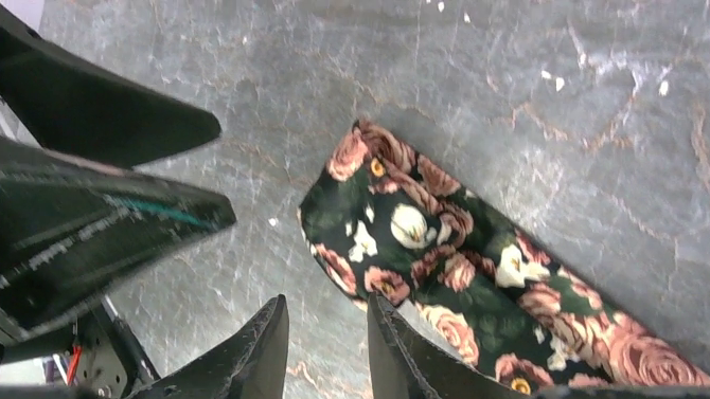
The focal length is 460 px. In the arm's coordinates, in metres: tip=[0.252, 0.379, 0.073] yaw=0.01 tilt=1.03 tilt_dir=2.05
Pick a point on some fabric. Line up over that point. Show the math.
Fabric: pixel (410, 240)
Going straight down, the gripper lands at: (417, 291)
Gap right in the picture ~ 0.017 m
Gap up in the picture ~ 0.022 m
Picture right, in the arm's axes = (cos(yaw), sin(yaw)) = (cos(0.01), sin(0.01)) = (1.000, 0.010)
Picture up, in the arm's axes = (-sin(yaw), cos(yaw)) = (-0.010, 1.000)
Move = gap right * picture right + gap up * picture up = 0.017 * (1.000, 0.010) + 0.022 * (-0.010, 1.000) = (0.017, 0.022) m
Target = tip + move = (0.252, 0.379) + (0.017, 0.022) = (0.269, 0.401) m
Length of the move = sqrt(0.017**2 + 0.022**2) = 0.028 m
Lined up before the move (within 0.02 m)? 0.028 >= 0.02, so no
